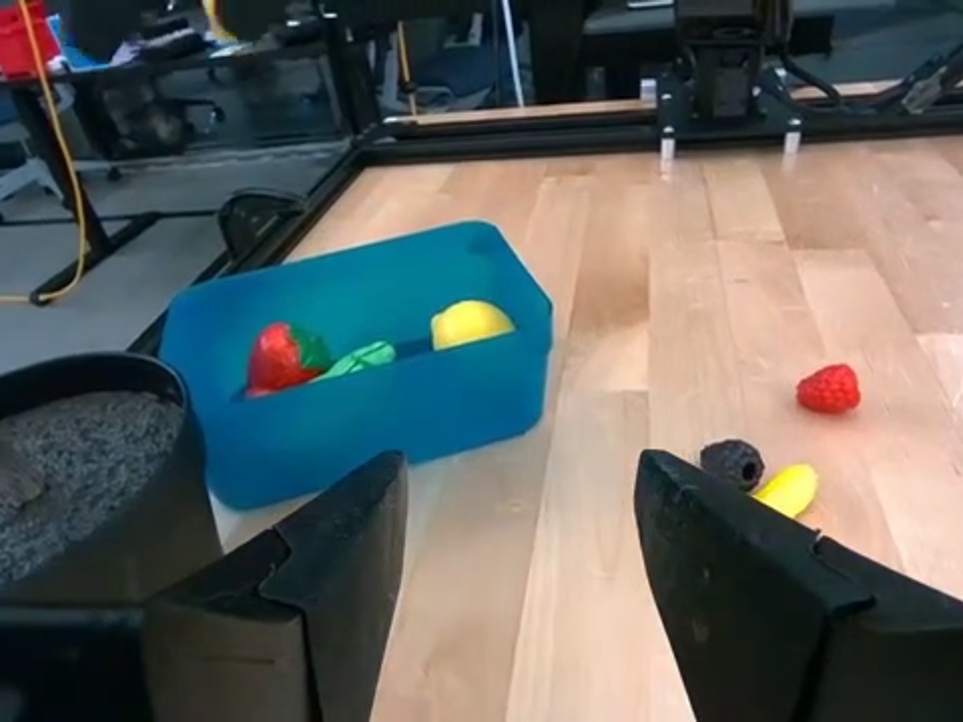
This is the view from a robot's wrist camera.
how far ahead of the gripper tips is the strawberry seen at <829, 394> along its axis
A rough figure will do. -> 0.18 m
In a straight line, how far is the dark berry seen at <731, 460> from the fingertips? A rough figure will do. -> 0.19 m
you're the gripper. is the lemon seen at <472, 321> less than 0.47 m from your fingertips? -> yes
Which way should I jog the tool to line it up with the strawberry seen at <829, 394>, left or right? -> right
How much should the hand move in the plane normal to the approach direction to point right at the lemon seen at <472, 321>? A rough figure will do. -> 0.01 m left, then 0.04 m down
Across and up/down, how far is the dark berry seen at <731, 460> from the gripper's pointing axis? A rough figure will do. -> 0.10 m right, then 0.07 m down
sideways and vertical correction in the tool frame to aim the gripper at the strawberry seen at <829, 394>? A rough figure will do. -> 0.16 m right, then 0.06 m down
